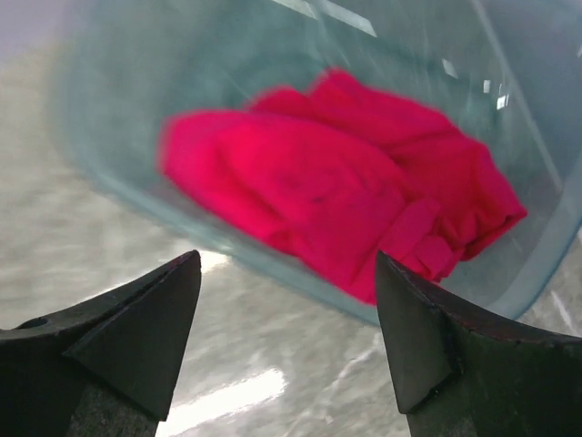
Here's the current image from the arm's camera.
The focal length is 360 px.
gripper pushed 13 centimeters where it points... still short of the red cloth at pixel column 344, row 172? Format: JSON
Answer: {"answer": false}
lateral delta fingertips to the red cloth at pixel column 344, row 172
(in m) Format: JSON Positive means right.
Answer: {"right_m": 0.035}
